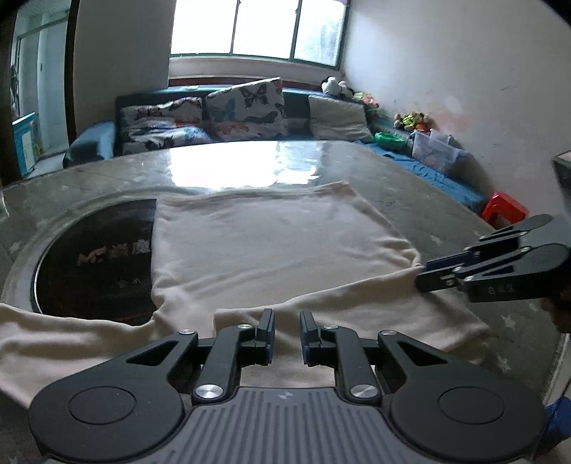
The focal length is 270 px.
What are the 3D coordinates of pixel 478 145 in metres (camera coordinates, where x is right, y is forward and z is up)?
(1.515, 1.578, 0.835)

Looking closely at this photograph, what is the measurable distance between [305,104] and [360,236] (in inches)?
84.04

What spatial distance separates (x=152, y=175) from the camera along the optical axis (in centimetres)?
39.3

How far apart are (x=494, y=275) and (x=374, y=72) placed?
301.7 cm

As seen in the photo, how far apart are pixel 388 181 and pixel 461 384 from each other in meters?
0.501

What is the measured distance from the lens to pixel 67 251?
225 millimetres

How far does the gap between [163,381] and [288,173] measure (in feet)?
1.392

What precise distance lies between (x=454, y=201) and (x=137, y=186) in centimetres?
60.4

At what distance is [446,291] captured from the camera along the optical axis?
0.764 ft

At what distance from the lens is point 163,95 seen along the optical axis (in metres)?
1.519

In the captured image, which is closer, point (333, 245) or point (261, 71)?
point (333, 245)

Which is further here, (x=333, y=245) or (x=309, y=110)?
(x=309, y=110)

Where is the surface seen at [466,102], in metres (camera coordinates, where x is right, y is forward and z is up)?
(1.460, 1.540, 1.205)

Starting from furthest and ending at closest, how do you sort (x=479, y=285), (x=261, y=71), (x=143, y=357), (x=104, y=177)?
(x=261, y=71), (x=104, y=177), (x=479, y=285), (x=143, y=357)

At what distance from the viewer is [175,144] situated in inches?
56.52

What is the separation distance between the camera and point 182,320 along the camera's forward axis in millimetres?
173

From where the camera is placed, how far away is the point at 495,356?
182 mm

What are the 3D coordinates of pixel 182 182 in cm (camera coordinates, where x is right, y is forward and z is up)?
(-16.2, 37.8, 10.6)

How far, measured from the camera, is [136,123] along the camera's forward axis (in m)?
1.409

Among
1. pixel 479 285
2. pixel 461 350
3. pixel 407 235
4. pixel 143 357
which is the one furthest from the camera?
pixel 407 235

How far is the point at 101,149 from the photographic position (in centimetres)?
100.8

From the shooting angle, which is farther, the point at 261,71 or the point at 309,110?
the point at 261,71

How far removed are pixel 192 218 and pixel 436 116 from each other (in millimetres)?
2406
